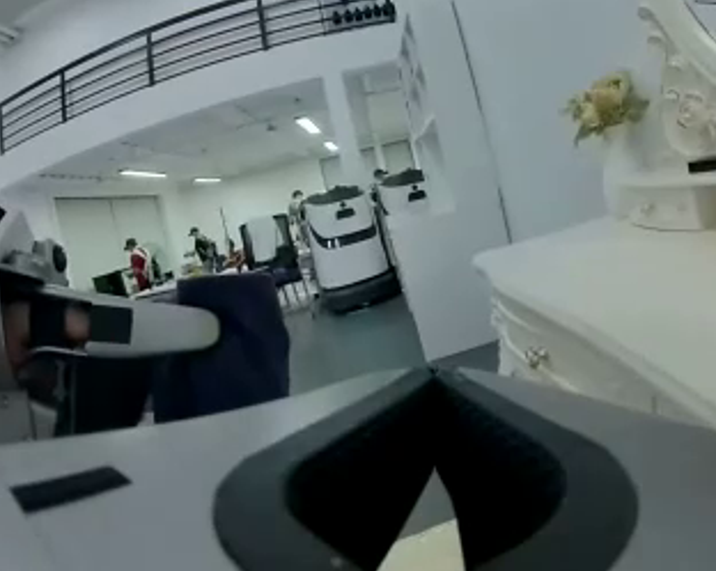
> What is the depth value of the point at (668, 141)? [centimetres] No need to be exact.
46cm or so.
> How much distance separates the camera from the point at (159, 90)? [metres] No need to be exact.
Roughly 3.68m from the viewpoint.
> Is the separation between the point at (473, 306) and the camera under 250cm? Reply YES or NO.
YES
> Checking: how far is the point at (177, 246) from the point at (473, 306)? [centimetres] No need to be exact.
Close to 552cm.
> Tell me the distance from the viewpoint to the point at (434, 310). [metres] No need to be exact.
1.86m.
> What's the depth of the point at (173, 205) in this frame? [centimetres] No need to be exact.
Somewhere near 571cm.
